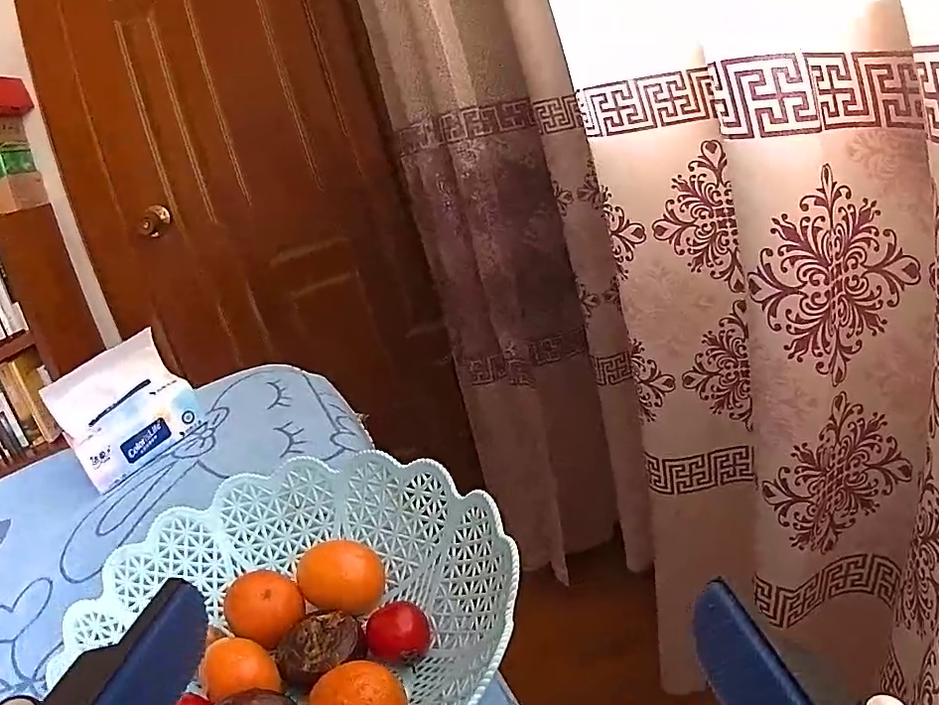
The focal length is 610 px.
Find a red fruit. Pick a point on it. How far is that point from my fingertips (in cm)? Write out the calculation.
Where the fingertips would meet: pixel (450, 581), depth ≈ 12.9 cm
Red fruit: pixel (399, 634), depth ≈ 24.6 cm
Ahead = object depth - fingertip depth = 24.6 - 12.9 = 11.7 cm
Right of the fingertips ≈ -2.1 cm
Down from the fingertips ≈ 5.7 cm
Straight-line distance = √(ahead² + right² + down²) = √(11.7² + (-2.1)² + 5.7²) = 13.2 cm
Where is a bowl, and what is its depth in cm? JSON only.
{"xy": [443, 544], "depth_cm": 28.3}
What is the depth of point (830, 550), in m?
0.43
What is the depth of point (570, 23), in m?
0.56
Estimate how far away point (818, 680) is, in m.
0.07
